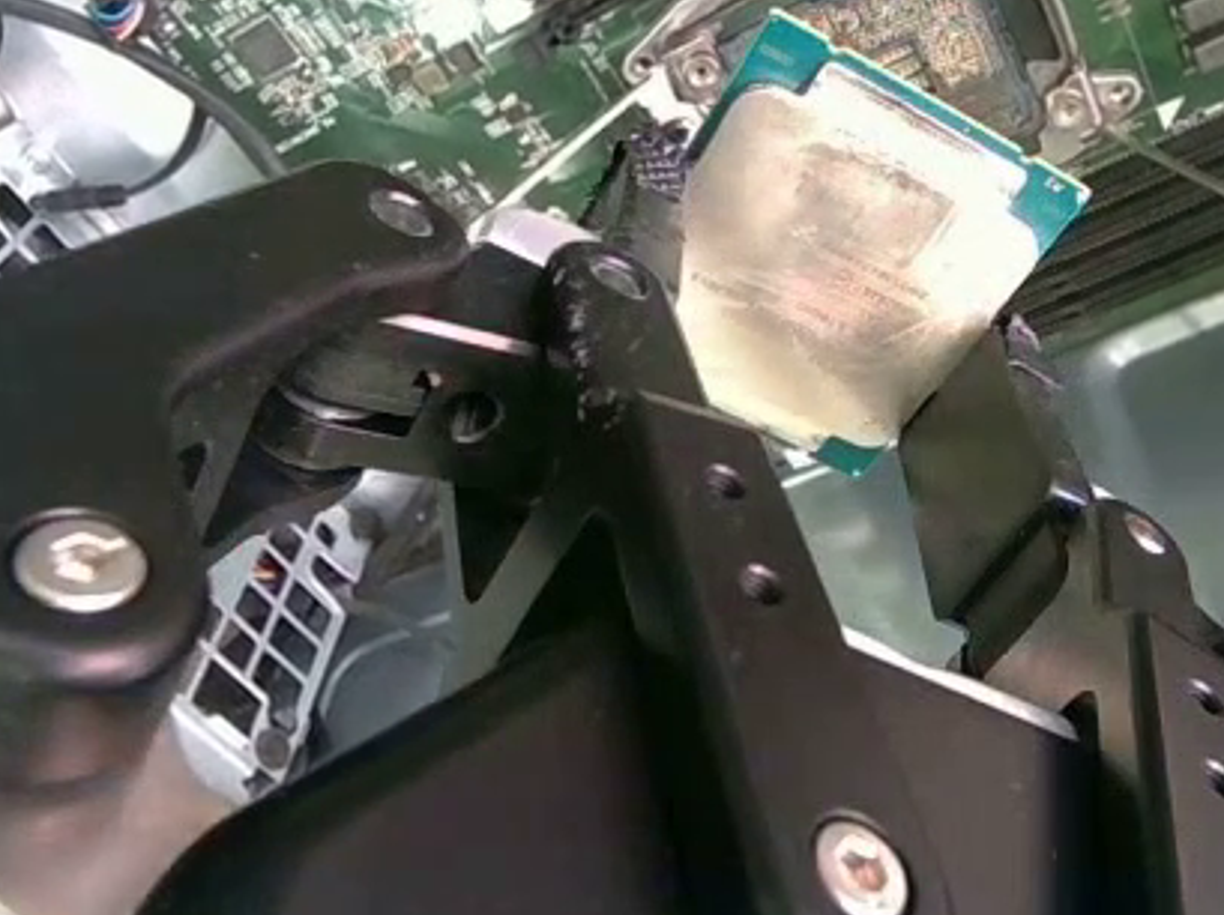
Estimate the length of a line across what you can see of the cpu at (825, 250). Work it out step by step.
True size ~ 4.2 cm
Opposite edges: (687, 170), (977, 338)
Size in the image = sqrt((977 - 687)**2 + (338 - 170)**2) = 335 px
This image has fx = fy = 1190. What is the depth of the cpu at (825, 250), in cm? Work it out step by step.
Distance from the camera = focal length * true size / size in the image = 1190 * 4.2 / 335 = 14.9 cm
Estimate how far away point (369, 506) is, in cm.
37.1
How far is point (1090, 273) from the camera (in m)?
0.298
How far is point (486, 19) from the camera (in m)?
0.265
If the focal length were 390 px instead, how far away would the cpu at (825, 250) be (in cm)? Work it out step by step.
Distance from the camera = focal length * true size / size in the image = 390 * 4.2 / 335 = 4.9 cm
